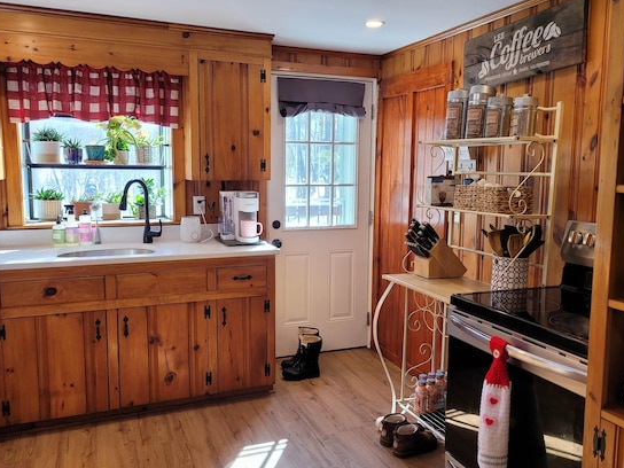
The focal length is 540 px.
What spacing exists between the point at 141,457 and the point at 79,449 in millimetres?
330

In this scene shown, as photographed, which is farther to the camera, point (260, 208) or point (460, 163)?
point (260, 208)

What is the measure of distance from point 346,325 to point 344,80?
182 cm

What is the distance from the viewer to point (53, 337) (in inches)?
108

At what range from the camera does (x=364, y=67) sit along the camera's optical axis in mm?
3852

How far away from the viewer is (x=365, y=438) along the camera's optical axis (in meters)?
2.79

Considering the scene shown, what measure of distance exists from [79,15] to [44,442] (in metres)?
2.25

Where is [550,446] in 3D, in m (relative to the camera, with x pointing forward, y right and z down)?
(1.64, 0.73, 0.65)

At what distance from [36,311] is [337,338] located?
2.15 metres

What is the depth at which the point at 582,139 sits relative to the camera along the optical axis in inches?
90.7

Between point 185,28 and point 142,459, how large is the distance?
7.72 ft

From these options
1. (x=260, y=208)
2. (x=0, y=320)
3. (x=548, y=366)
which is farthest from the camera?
(x=260, y=208)

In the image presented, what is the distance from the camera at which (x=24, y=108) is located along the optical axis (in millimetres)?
3012

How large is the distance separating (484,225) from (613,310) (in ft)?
4.84

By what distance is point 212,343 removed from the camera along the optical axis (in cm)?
308

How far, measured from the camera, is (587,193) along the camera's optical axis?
7.50ft

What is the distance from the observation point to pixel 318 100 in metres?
3.75

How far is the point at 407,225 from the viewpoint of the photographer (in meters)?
3.61

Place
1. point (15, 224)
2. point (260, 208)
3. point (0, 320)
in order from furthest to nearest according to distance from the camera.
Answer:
point (260, 208)
point (15, 224)
point (0, 320)

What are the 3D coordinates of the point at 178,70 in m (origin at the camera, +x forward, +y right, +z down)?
(3.18, -0.79, -0.97)

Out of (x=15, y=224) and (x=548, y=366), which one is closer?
(x=548, y=366)

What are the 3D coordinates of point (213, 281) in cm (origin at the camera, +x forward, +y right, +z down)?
(303, -55, 27)
